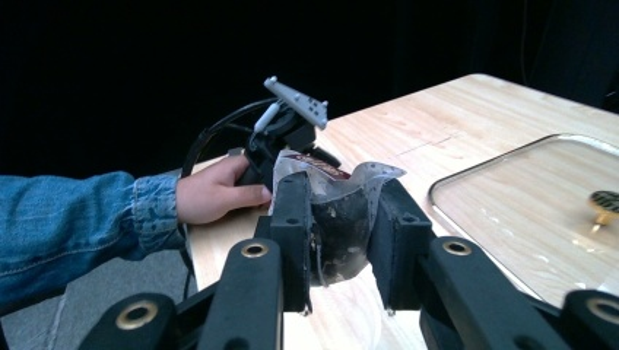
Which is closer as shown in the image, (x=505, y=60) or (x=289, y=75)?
(x=289, y=75)

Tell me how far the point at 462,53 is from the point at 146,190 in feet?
5.217

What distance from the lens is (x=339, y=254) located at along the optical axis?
96mm

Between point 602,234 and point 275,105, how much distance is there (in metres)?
0.335

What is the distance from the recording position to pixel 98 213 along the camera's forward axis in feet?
1.035

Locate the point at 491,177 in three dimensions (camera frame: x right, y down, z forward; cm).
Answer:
(22.0, 0.3, 38.1)

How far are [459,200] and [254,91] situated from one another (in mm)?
949

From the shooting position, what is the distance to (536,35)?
1.320 m

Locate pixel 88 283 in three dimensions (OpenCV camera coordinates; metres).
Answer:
(-0.823, 0.407, 1.175)

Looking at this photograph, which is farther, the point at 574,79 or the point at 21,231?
the point at 574,79

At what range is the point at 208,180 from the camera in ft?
1.120

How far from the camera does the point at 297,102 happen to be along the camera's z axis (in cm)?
29.3

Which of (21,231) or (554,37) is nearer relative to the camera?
(21,231)

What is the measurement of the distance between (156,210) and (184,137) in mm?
856

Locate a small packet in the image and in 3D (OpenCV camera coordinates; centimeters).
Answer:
(336, 219), at (0.8, 1.3, 9.4)

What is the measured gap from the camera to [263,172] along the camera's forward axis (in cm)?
32.2

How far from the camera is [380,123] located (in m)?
0.525

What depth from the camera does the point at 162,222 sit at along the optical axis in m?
0.331
